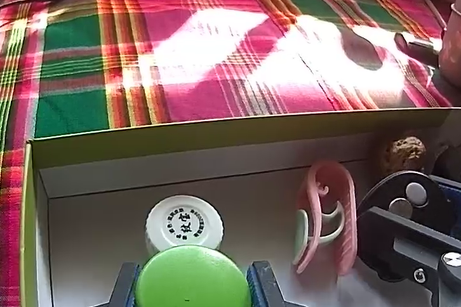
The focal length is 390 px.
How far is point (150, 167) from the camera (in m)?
0.15
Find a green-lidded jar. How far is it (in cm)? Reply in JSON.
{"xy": [193, 299], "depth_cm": 10.3}
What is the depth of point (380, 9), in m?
0.32
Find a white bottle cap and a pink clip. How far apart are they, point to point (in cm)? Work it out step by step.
White bottle cap: pixel (182, 219), depth ≈ 13.5 cm
Pink clip: pixel (327, 179), depth ≈ 15.9 cm
Difference across the image ≈ 6.2 cm
Depth difference = 15.9 − 13.5 = 2.4 cm
Total distance = √(difference across the image² + depth difference²) = √(6.2² + 2.4²) = 6.6 cm
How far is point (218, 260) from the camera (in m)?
0.11
